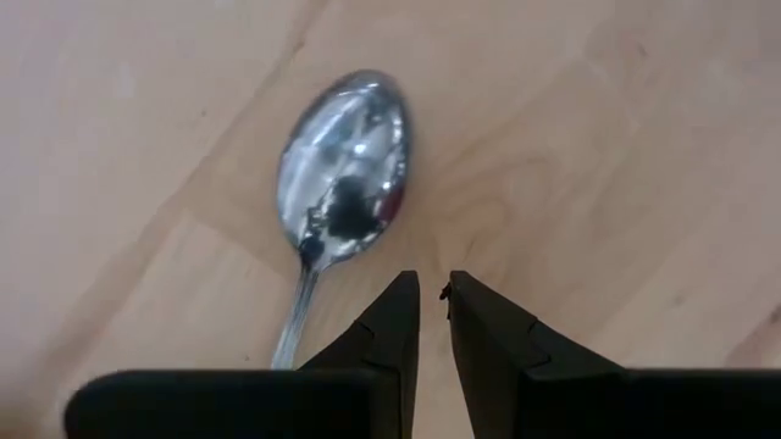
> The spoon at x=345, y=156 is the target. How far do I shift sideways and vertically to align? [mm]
left by 25 and up by 33
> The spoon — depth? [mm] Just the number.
119
